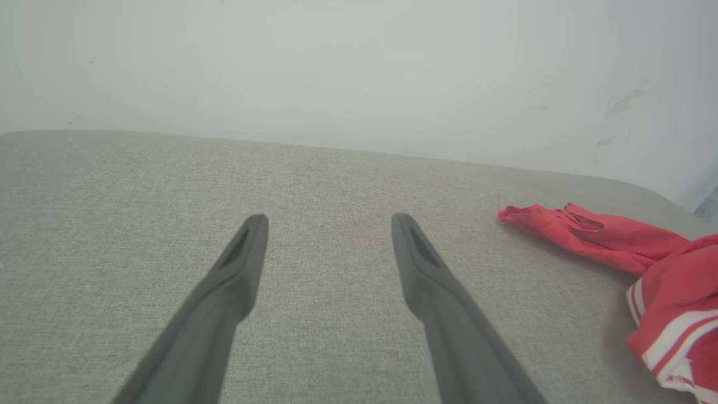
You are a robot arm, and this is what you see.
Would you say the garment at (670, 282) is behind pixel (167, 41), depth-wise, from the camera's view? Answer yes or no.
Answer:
No
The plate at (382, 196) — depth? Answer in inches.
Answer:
Not in this picture
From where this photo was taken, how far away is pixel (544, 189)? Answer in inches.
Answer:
18 in
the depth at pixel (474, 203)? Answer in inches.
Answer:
15 in
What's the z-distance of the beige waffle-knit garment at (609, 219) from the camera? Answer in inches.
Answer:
No beige waffle-knit garment visible
